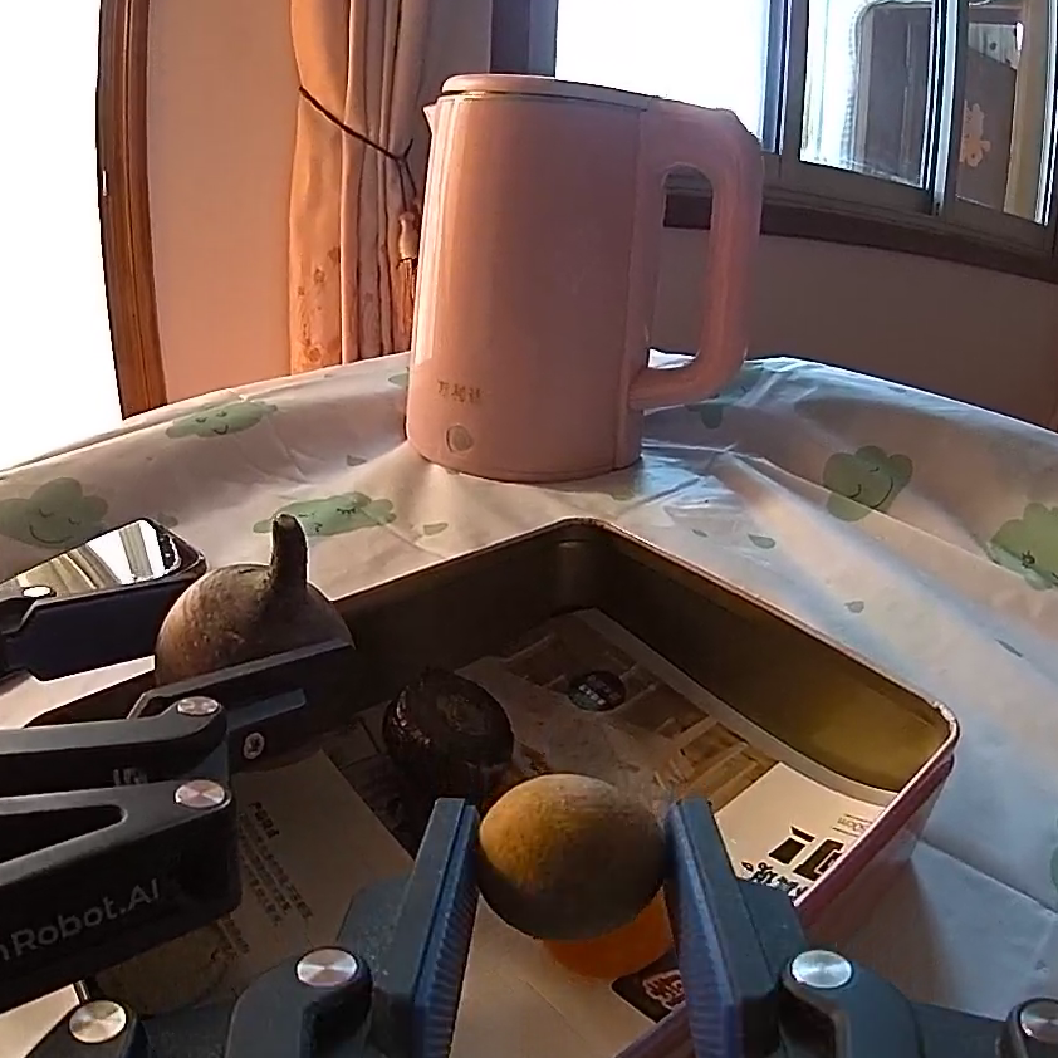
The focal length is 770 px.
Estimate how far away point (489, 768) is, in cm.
20.2
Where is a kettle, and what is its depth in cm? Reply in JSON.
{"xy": [538, 268], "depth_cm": 35.5}
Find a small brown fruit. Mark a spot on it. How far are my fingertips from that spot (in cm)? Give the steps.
Where the fingertips would meet: at (570, 833), depth ≈ 12.9 cm
Small brown fruit: at (572, 857), depth ≈ 10.5 cm
Ahead = object depth - fingertip depth = 10.5 - 12.9 = -2.4 cm
Right of the fingertips ≈ 0.0 cm
Down from the fingertips ≈ -0.3 cm
Straight-line distance = sqrt(ahead^2 + right^2 + down^2) = sqrt((-2.4)^2 + 0.0^2 + (-0.3)^2) = 2.4 cm
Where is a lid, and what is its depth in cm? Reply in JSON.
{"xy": [468, 81], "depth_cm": 31.7}
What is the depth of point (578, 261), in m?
0.355
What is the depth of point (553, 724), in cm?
24.2
